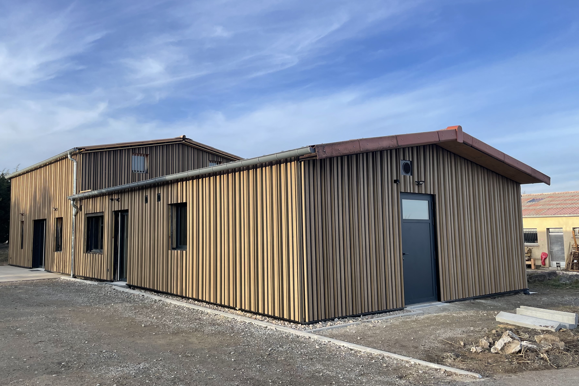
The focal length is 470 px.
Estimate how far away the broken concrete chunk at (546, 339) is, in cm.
580.5
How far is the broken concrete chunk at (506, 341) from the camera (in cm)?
547.3
